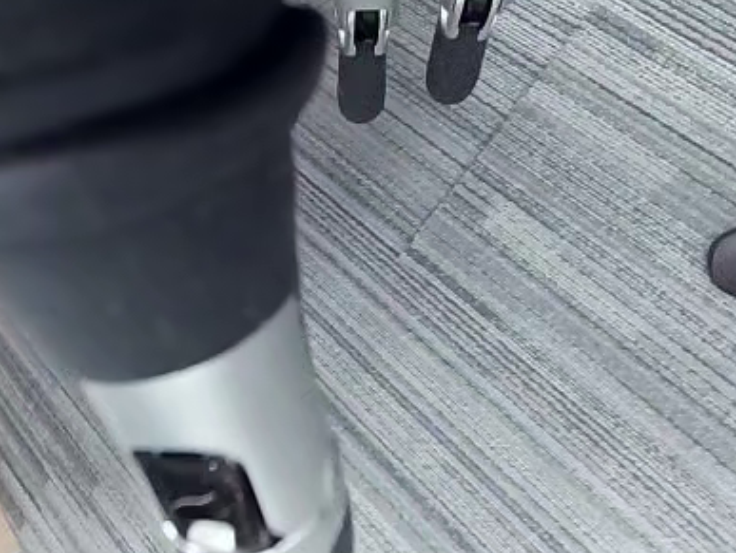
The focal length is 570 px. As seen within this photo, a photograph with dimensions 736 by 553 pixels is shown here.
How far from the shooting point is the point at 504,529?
1.972ft

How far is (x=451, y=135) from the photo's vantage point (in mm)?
575

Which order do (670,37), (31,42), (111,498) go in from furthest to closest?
(111,498), (670,37), (31,42)

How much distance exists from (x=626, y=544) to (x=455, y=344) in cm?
22.1

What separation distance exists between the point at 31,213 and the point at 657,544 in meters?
0.626

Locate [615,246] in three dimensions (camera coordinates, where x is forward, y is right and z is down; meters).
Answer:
(0.538, 0.211, -0.028)

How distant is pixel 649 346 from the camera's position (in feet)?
1.766

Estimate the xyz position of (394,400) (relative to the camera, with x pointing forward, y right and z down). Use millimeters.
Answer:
(628, 25, 130)

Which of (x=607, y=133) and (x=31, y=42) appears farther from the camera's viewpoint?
(x=607, y=133)

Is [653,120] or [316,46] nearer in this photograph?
[316,46]

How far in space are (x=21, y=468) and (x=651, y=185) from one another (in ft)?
3.149

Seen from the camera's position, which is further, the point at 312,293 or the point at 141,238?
the point at 312,293

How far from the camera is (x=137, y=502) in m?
0.787

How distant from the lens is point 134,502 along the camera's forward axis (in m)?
0.792

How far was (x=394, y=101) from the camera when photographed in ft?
1.938

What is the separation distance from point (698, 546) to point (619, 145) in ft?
1.130

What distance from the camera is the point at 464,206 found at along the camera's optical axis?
0.578 meters

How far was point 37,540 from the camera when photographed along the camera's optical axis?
0.897 m

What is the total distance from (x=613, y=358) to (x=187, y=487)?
543 mm

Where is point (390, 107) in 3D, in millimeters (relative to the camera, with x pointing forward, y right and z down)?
(592, 22, -174)

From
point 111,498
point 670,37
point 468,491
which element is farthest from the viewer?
point 111,498

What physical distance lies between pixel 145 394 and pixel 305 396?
0.026m

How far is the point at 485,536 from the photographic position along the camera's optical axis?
24.00 inches
